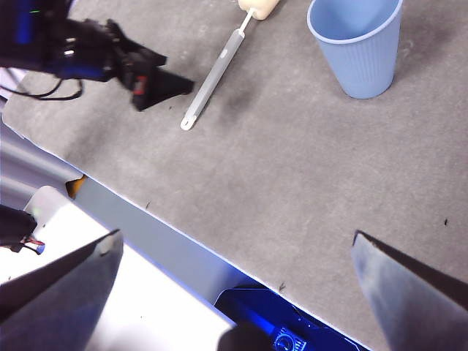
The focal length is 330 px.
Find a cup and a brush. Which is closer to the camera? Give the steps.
Cup: pixel (356, 43), depth ≈ 28.4 cm
Brush: pixel (216, 72), depth ≈ 47.9 cm
Comparison: 28.4 < 47.9
Answer: cup
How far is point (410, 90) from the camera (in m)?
0.35
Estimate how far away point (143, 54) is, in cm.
36.3
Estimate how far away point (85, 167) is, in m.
0.54
